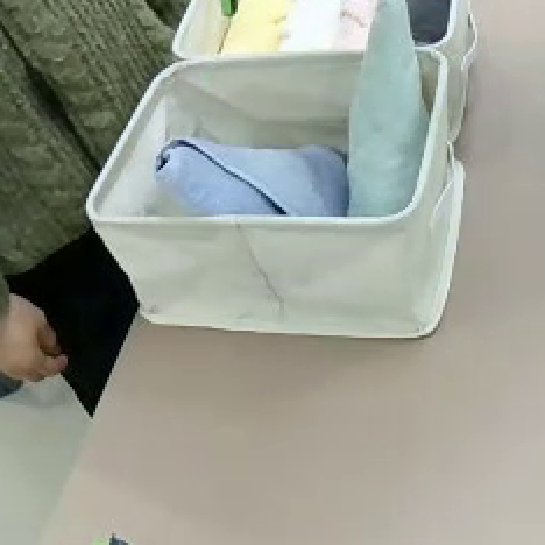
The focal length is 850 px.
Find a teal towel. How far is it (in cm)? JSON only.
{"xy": [387, 117], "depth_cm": 67.5}
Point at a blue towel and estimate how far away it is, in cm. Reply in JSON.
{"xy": [217, 178], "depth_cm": 64.3}
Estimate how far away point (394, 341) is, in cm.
70.1
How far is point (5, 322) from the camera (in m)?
0.77
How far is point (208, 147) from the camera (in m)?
0.65
